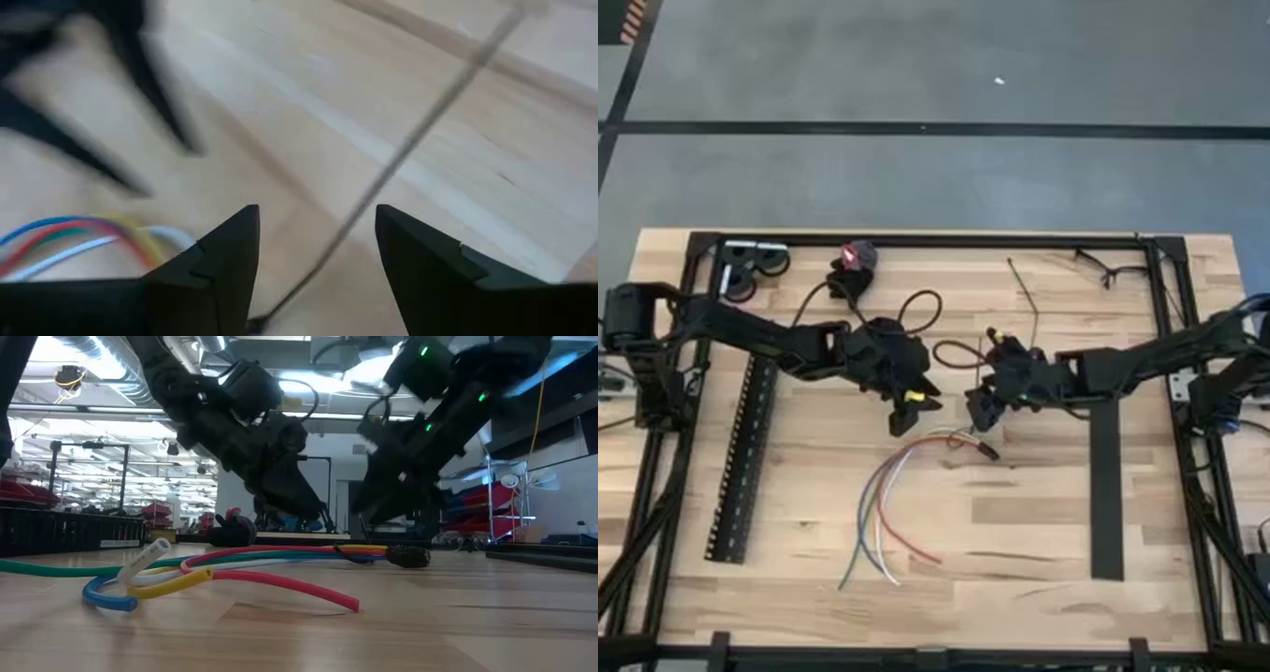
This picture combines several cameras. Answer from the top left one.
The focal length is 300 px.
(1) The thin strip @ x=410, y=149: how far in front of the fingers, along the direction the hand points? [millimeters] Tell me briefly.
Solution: The along-axis distance from the fingertips to the thin strip @ x=410, y=149 works out to 55 mm.
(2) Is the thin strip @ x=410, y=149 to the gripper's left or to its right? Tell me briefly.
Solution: With respect to the fingers, the thin strip @ x=410, y=149 is located on the right.
